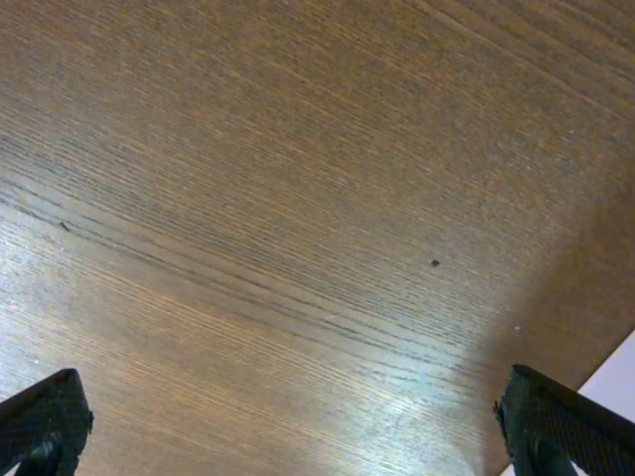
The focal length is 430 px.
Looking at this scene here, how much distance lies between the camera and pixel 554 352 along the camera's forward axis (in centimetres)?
23.7

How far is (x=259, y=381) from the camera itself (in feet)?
0.819

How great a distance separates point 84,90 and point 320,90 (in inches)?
4.29

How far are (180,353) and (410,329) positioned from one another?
0.428 feet

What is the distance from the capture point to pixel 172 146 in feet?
0.658

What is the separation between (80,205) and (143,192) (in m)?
0.035

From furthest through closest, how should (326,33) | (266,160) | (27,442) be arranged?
(266,160), (326,33), (27,442)

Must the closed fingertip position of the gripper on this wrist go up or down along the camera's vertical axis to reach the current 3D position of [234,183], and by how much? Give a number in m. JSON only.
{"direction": "up", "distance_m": 0.060}

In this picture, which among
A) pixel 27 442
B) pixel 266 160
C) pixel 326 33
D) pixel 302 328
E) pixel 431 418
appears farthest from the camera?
pixel 431 418

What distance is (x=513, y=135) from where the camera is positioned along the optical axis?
196mm

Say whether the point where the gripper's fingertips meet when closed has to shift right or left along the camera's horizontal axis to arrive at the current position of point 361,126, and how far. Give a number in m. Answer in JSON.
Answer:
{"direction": "right", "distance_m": 0.025}

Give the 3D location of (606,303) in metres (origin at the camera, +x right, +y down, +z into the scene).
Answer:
(0.148, 0.034, 0.225)

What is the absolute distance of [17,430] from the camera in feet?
0.229

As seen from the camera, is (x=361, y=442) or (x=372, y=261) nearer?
(x=372, y=261)

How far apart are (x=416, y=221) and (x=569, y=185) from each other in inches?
2.81

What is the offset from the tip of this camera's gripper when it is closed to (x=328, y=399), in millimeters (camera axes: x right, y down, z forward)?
(12, 62, 158)

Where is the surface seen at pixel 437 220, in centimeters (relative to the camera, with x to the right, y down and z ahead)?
(5.8, -0.9, 21.1)

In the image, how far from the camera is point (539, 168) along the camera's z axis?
0.201m

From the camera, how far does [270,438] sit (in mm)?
265

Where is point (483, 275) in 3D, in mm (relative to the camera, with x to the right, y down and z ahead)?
(84, 19, 221)

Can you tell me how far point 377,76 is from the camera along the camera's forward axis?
0.188m

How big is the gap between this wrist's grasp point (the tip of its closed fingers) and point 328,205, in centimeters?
12.5

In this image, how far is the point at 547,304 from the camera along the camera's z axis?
22.7 cm

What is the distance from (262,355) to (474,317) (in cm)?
11.7

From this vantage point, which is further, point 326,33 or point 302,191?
point 302,191

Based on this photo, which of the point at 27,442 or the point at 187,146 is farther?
the point at 187,146

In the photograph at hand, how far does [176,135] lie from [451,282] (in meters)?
0.154
